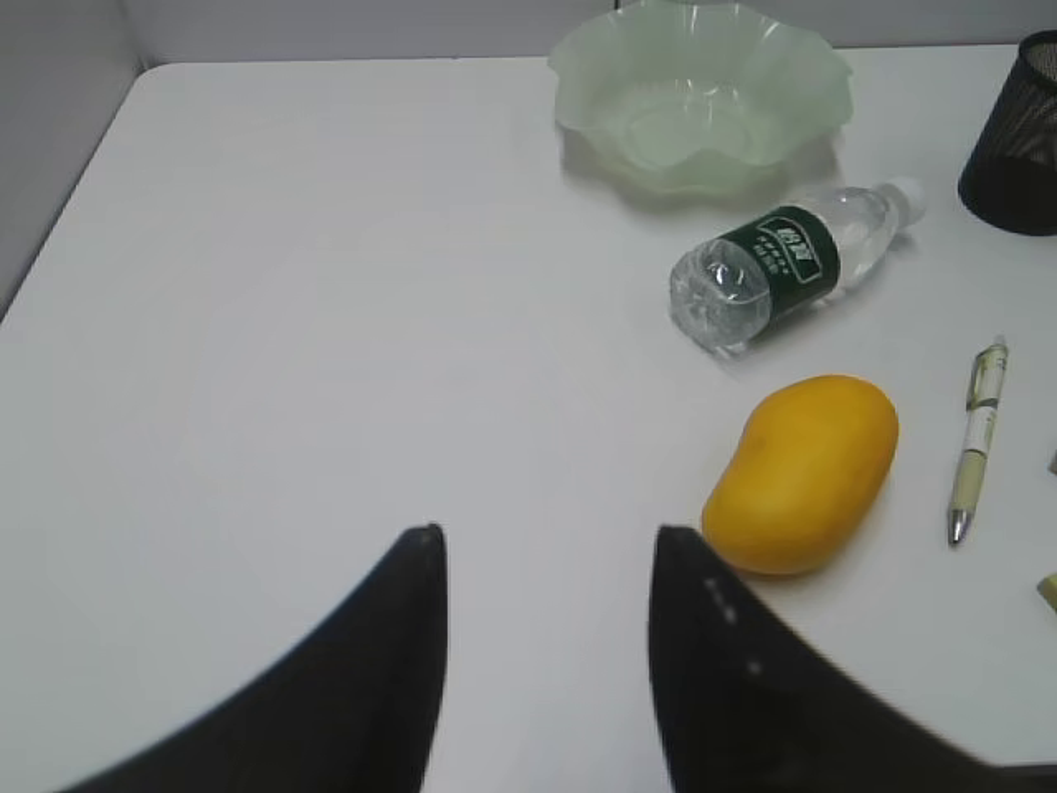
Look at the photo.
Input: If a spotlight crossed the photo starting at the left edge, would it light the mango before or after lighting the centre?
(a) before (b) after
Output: b
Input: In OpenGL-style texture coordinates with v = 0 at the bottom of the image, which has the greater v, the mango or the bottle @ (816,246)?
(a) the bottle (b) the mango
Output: a
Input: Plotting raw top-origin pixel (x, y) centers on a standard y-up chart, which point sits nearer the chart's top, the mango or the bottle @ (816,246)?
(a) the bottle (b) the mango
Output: b
